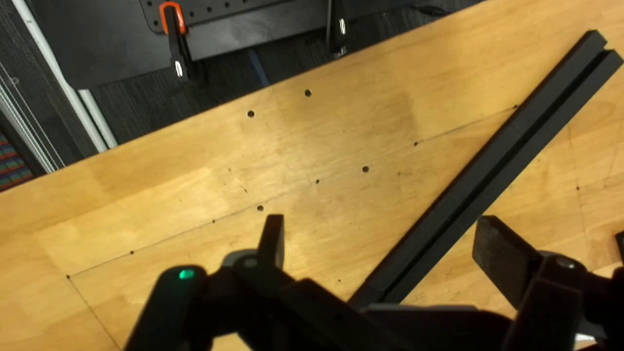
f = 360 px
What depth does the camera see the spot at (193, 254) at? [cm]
52.6
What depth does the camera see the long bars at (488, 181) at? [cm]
51.9
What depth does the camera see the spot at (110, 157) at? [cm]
47.9
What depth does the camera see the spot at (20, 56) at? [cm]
127.5
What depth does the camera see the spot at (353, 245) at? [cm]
53.7
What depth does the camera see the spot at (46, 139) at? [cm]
135.4
